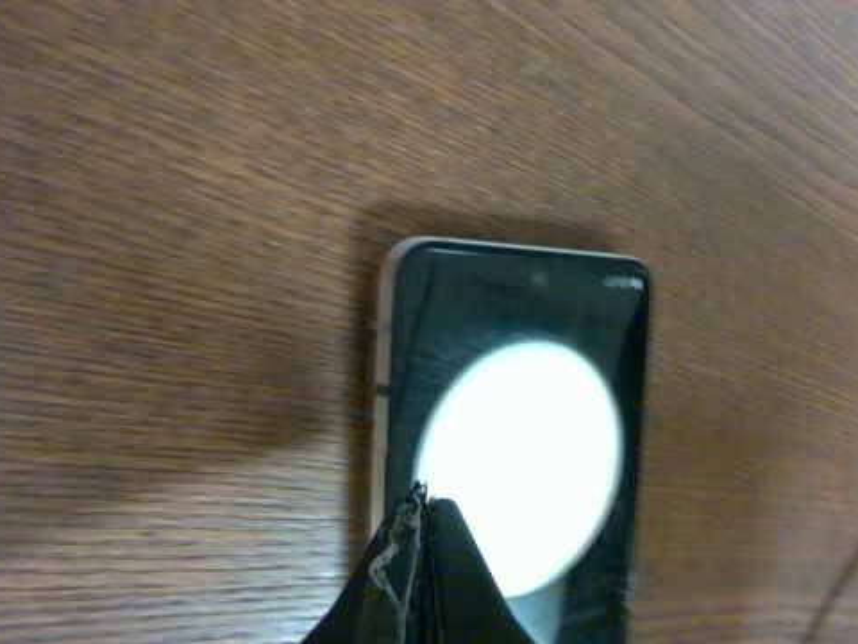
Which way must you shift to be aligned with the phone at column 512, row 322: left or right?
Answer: Right.
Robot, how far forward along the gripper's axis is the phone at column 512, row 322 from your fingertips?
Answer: Roughly 39mm.
